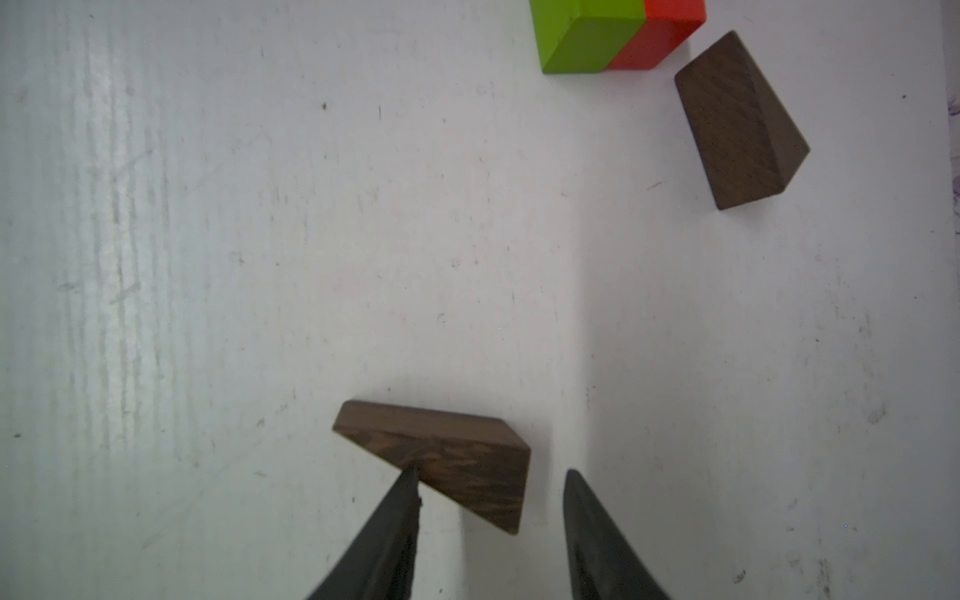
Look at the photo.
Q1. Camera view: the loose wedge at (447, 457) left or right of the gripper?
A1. left

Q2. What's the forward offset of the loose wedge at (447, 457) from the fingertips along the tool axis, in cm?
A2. 0.7

